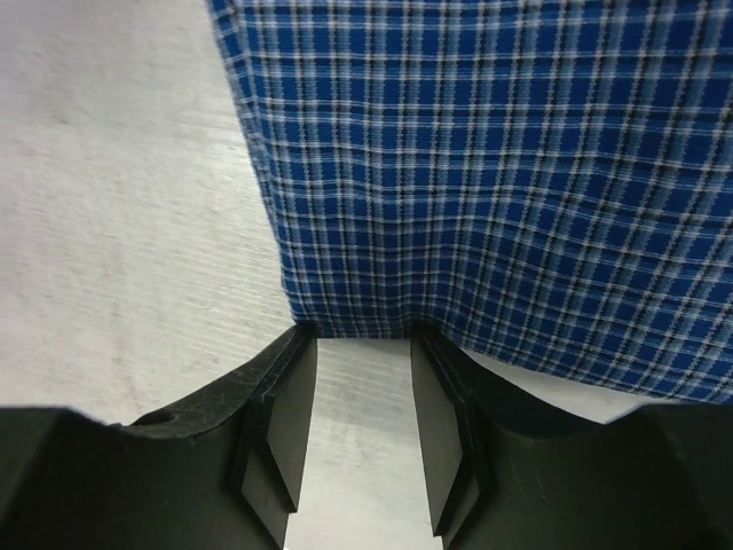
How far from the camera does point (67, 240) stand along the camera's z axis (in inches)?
6.45

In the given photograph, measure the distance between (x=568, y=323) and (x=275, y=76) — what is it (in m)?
0.102

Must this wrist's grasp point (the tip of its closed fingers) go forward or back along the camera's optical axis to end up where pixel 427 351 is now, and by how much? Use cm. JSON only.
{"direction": "back", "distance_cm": 3.4}

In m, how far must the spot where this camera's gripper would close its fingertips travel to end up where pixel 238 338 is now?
0.049

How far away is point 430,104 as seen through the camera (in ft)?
0.350

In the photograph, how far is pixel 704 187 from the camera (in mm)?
101

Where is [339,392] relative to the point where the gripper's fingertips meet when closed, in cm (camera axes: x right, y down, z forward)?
(-0.6, 2.7, 2.3)

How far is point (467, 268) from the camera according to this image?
0.128 m

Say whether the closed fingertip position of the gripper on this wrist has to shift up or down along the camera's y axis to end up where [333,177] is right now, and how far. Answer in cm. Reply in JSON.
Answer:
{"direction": "up", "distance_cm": 4.4}

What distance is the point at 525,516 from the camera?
5.5cm

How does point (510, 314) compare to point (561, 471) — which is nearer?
point (561, 471)

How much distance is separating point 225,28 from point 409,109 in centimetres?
4.9

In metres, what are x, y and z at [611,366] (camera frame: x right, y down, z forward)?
(0.072, 0.027, 0.130)

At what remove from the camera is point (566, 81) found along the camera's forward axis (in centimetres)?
9.9

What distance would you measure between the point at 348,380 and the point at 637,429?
140 mm

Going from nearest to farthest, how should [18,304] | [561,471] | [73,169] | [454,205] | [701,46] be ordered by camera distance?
[561,471], [701,46], [454,205], [73,169], [18,304]

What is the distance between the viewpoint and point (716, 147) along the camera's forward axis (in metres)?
0.096

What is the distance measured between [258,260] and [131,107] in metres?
0.059

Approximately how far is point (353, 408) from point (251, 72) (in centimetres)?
12.3

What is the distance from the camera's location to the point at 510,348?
0.449 ft

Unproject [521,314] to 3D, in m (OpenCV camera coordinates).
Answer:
(0.045, 0.012, 0.129)

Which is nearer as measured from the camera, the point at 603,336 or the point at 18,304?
the point at 603,336

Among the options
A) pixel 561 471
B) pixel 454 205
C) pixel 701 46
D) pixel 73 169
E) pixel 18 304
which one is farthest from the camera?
pixel 18 304

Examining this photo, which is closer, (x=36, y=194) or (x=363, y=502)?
(x=36, y=194)

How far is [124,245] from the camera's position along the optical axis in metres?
0.160

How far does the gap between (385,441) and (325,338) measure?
0.058m

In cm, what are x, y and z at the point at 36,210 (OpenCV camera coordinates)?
(-11.8, -2.3, 16.0)
